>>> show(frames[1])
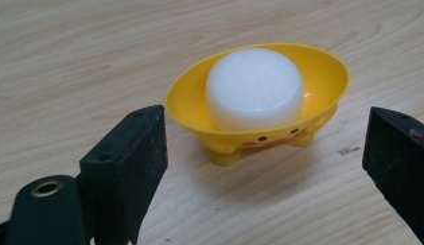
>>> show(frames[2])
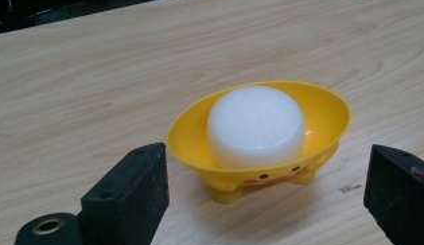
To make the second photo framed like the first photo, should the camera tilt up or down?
down

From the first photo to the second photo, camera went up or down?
up

